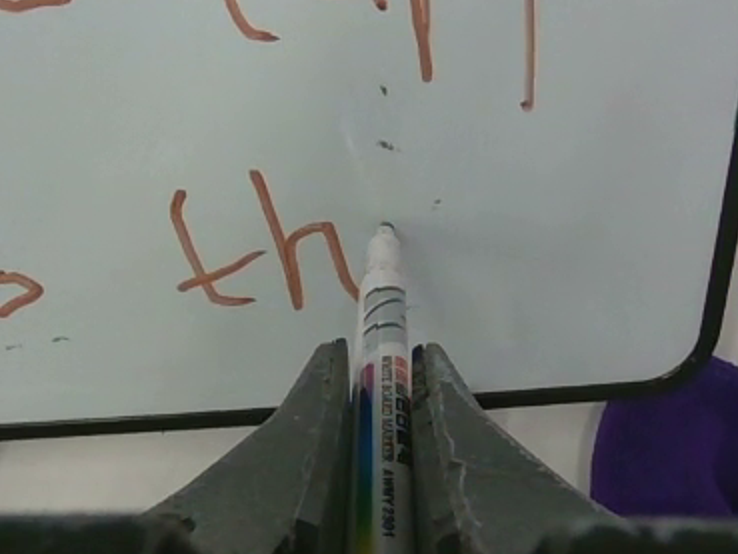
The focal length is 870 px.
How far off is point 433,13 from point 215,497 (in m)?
0.137

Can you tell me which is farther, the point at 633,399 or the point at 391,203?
the point at 633,399

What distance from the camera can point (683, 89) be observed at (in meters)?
0.202

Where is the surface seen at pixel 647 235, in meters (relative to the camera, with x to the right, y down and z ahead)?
(0.072, -0.011, 0.222)

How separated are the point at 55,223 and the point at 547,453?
157 millimetres

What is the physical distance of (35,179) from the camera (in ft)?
0.681

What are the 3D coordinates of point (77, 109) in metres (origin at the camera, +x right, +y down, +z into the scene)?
(-0.067, -0.038, 0.199)

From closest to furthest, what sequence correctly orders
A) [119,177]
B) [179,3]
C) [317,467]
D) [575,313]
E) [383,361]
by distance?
[317,467], [383,361], [179,3], [119,177], [575,313]

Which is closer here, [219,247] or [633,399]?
[219,247]

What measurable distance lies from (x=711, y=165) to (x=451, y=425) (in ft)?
0.462

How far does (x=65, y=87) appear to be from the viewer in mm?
196

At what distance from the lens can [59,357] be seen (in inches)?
9.22

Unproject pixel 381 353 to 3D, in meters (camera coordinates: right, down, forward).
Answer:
(0.002, 0.013, 0.146)

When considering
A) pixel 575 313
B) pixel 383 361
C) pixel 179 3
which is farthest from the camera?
pixel 575 313

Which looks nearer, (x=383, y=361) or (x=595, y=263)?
(x=383, y=361)

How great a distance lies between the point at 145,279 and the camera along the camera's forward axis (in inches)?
8.79

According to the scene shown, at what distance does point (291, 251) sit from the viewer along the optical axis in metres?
0.221

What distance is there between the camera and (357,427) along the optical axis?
123mm

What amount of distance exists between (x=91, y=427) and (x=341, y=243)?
0.092 meters

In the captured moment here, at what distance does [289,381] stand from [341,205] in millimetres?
56

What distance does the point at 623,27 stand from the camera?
194 mm

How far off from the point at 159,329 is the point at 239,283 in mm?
26

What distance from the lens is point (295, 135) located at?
8.05 inches
